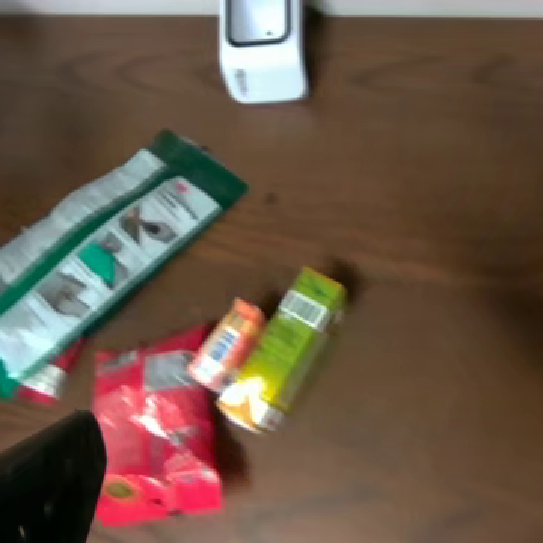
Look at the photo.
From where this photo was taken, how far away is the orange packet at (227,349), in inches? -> 15.3 in.
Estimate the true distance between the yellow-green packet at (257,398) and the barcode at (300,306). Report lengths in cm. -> 7.8 cm.
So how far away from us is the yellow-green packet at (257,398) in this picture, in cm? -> 36.3 cm.
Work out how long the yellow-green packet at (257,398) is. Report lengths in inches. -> 5.1 in.
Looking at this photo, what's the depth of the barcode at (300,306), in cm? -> 39.1 cm.
